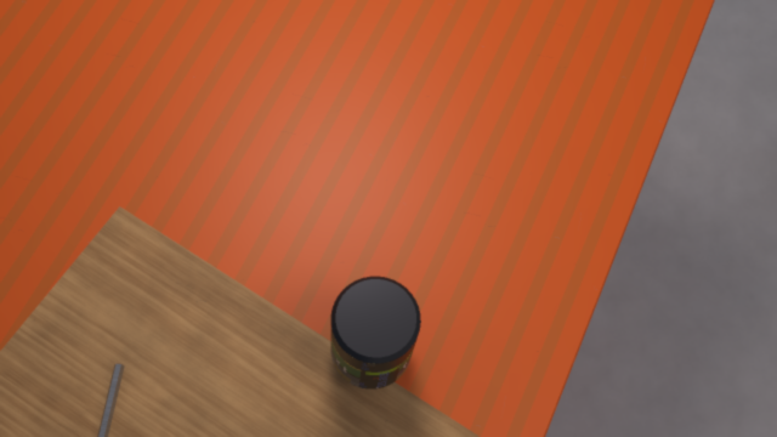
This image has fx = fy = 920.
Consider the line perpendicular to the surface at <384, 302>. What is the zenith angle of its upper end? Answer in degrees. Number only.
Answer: 0
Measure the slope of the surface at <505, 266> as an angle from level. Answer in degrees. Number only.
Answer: 0
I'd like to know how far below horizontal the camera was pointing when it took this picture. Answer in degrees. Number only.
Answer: 68
